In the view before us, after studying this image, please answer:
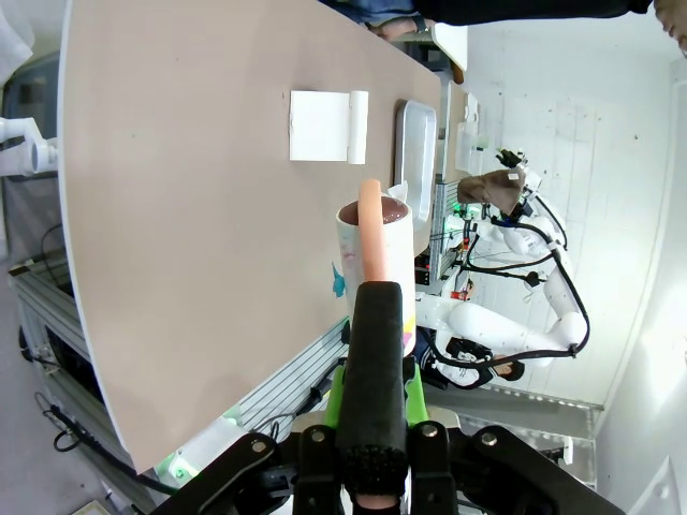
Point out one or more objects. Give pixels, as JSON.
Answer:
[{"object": "white cup", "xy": [355, 254]}]

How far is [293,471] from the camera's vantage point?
0.10 metres

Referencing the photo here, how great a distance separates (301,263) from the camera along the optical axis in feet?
2.07

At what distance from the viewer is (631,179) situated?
293.5 centimetres

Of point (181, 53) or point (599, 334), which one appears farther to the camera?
point (599, 334)

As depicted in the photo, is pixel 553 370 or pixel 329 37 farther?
pixel 553 370

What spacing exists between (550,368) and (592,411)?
0.80 meters

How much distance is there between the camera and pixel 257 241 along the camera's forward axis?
521 mm

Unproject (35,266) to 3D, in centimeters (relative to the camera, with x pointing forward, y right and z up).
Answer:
(83.1, -84.2, -0.9)

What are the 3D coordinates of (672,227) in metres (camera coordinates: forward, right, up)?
(2.757, 3.120, 0.336)

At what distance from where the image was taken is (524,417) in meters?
3.63

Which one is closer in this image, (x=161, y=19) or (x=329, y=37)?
(x=161, y=19)

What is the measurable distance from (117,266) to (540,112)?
3805 mm

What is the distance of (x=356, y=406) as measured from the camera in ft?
0.34

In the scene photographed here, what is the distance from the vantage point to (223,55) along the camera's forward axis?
0.39 metres

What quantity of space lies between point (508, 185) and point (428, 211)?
0.980 ft

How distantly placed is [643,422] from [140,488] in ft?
12.11

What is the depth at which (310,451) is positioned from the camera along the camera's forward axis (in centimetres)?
9.3
